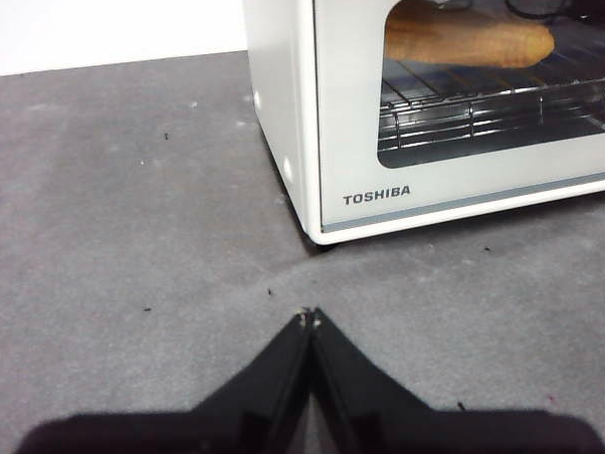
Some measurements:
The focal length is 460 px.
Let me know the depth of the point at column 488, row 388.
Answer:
Its depth is about 8.6 in.
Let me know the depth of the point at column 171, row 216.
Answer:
Its depth is about 13.7 in.
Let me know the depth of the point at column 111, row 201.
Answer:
Its depth is about 14.5 in.
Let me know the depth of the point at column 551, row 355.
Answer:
Its depth is about 9.1 in.
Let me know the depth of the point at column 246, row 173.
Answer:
Its depth is about 15.5 in.
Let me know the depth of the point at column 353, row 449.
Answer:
Its depth is about 2.8 in.
